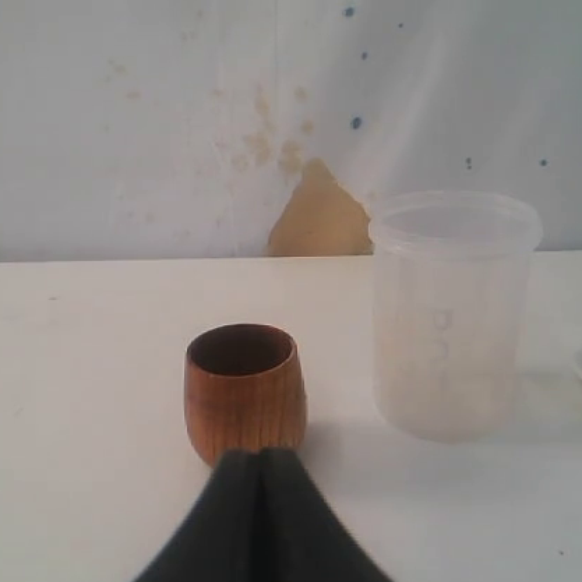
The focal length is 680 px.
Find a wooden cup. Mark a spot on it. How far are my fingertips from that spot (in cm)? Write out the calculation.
Where the fingertips would meet: at (255, 487), depth ≈ 12.0 cm
Wooden cup: at (244, 392), depth ≈ 36.8 cm
Forward = object depth − fingertip depth = 36.8 − 12.0 = 24.8 cm
Right of the fingertips ≈ -0.2 cm
Down from the fingertips ≈ 1.6 cm
Straight-line distance = √(forward² + right² + down²) = √(24.8² + (-0.2)² + 1.6²) = 24.9 cm
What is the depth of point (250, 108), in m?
0.71
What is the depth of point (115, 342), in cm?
58.5
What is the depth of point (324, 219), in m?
0.76
